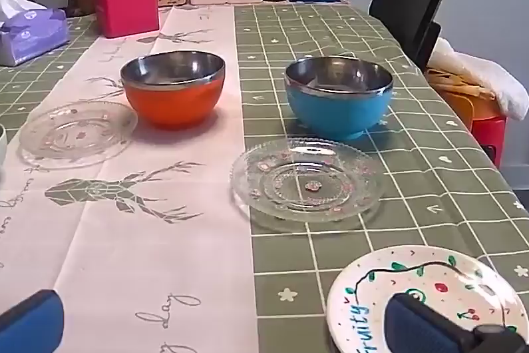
> Would cropping away the right half of the photo leave the pink box at column 128, row 9 in it?
yes
> Suppose a sheet of paper hides the photo's right half. Would most of the purple tissue box at column 32, row 33 be hidden?
no
> If the hand sits mid-frame, which side of it, right or left, has more room to spare because of the orange bowl at column 172, row 90?
right
